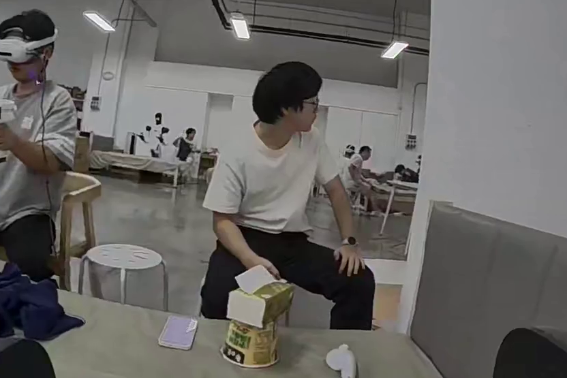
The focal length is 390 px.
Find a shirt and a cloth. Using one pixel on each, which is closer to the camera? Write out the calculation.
Shirt: pixel (8, 191), depth ≈ 121.0 cm
Cloth: pixel (257, 184), depth ≈ 141.3 cm
Comparison: 121.0 < 141.3
Closer to the camera: shirt
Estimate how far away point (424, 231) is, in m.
1.331
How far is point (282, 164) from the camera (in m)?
1.428
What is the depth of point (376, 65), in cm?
962.3
